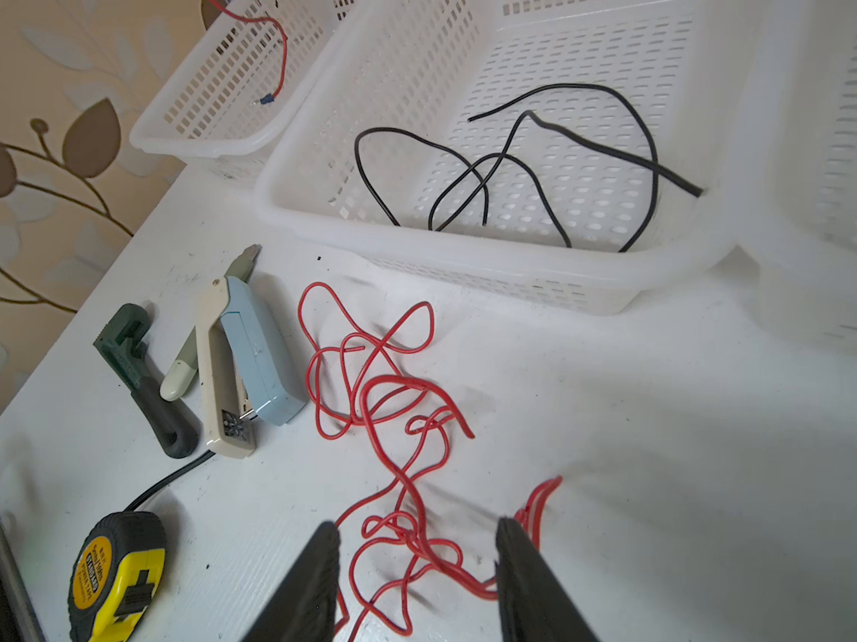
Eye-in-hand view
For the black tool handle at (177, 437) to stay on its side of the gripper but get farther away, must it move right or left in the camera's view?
Left
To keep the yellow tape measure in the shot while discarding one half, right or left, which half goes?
Right
